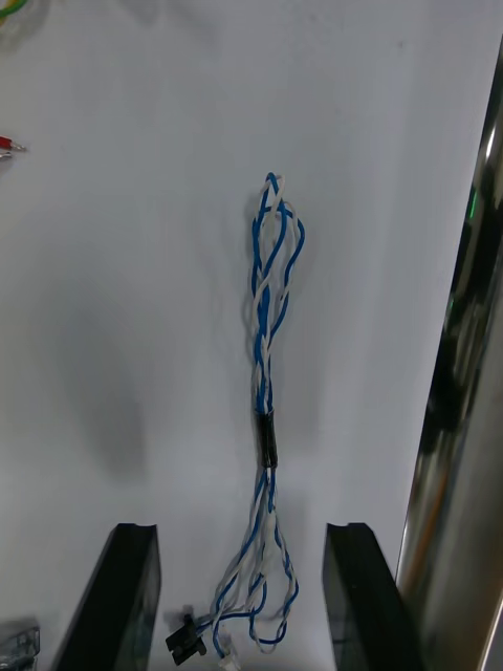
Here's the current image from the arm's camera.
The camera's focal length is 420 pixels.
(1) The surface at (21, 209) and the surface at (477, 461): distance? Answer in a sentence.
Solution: The segment joining the surface at (21, 209) and the surface at (477, 461) has a length of 0.136 m.
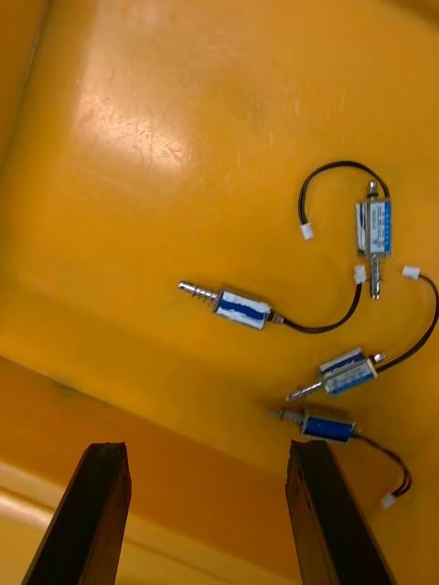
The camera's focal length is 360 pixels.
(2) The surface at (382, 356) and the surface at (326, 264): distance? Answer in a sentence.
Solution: The segment joining the surface at (382, 356) and the surface at (326, 264) has a length of 0.065 m.
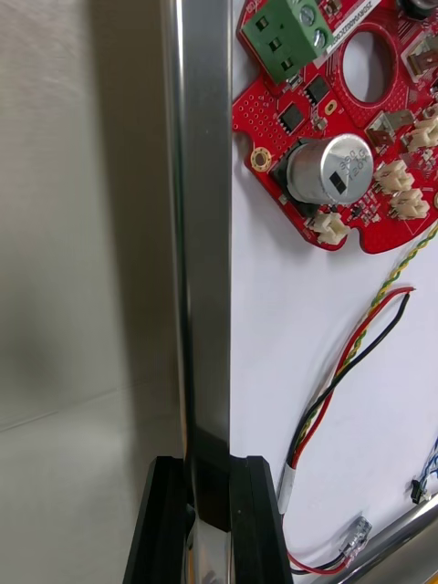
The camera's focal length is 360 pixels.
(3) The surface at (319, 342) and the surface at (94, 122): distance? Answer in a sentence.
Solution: The segment joining the surface at (319, 342) and the surface at (94, 122) has a length of 0.110 m.
